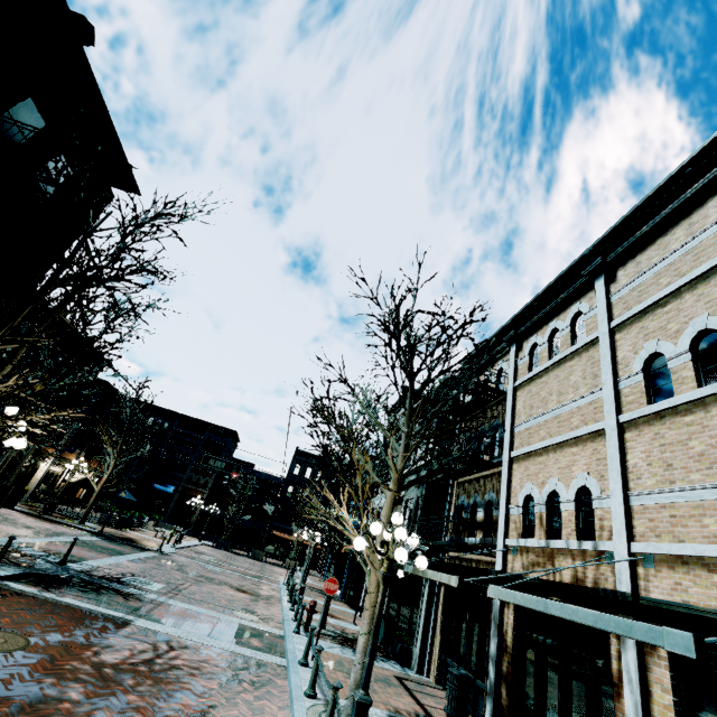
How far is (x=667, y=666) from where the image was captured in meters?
5.43

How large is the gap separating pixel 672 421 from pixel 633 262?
435 centimetres

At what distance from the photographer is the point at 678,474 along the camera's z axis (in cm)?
619

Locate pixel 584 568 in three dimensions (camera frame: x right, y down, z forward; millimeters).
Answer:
(4651, 4328, 7387)

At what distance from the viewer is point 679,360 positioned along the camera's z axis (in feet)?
22.5

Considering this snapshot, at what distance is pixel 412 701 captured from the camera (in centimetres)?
917

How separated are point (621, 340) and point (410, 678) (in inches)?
459

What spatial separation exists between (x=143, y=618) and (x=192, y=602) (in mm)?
3672

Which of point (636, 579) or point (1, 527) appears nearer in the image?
point (636, 579)

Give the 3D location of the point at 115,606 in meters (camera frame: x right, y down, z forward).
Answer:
(-6.73, 6.88, 9.95)

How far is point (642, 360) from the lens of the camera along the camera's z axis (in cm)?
767

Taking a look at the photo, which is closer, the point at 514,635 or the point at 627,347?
the point at 627,347

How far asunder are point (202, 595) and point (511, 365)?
1500 cm

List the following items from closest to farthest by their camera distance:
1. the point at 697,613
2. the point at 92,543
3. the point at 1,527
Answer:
the point at 697,613 < the point at 1,527 < the point at 92,543

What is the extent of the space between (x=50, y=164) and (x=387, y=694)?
63.0ft

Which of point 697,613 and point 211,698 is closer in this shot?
point 697,613

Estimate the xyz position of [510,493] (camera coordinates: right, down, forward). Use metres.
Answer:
(4.51, 4.01, 10.66)

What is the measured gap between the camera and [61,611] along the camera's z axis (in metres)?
8.52

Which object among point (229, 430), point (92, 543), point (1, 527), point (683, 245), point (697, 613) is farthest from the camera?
point (229, 430)

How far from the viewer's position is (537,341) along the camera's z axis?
39.4 ft

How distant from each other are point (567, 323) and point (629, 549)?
6318mm

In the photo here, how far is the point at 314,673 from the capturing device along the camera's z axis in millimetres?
7684

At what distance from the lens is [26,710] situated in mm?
4820
